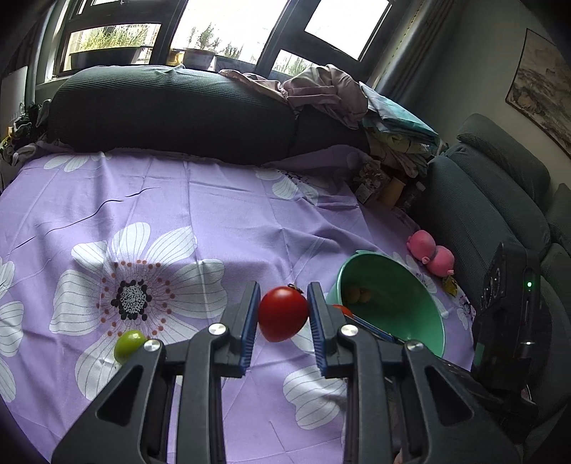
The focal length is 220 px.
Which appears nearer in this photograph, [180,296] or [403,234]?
[180,296]

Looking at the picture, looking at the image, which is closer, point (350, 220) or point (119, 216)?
point (119, 216)

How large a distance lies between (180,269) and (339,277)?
19.1 centimetres

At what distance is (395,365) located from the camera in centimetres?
6.5

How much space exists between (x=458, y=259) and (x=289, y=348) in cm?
68.9

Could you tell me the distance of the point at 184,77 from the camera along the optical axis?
413mm

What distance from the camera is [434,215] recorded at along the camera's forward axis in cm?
67.2

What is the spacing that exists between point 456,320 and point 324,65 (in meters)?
1.399

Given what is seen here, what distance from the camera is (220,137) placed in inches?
19.57

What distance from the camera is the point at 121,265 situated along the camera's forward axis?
0.201 metres

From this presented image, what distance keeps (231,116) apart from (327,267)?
42.7 centimetres

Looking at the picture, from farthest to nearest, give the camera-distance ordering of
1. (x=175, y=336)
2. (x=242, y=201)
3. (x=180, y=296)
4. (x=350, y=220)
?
(x=350, y=220) → (x=242, y=201) → (x=180, y=296) → (x=175, y=336)

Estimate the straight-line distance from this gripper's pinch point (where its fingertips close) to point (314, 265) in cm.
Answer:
24.2

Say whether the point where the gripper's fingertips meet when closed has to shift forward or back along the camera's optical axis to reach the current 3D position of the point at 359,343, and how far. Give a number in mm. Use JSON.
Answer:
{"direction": "back", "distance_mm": 61}

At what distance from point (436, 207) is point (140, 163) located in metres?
0.923

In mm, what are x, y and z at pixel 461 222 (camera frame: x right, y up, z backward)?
(628, 40, -600)

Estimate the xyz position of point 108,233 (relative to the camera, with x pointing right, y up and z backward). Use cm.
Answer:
(-24.1, 0.1, -22.4)

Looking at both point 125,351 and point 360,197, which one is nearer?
point 125,351

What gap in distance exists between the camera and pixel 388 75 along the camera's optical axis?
931 mm

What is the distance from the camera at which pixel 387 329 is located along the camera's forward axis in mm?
312

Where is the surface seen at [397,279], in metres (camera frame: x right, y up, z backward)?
(0.189, -0.077, -0.332)

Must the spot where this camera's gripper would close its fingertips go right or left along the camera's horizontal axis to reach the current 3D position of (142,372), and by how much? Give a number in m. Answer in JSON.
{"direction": "left", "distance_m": 0.049}

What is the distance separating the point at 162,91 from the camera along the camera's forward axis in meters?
0.383

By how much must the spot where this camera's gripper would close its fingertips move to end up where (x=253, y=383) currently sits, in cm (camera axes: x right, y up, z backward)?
(-3.5, -12.7, -6.5)

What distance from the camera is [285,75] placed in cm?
103.9

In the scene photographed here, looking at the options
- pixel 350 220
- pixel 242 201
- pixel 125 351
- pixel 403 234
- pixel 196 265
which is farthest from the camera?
pixel 403 234

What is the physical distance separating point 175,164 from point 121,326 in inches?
14.18
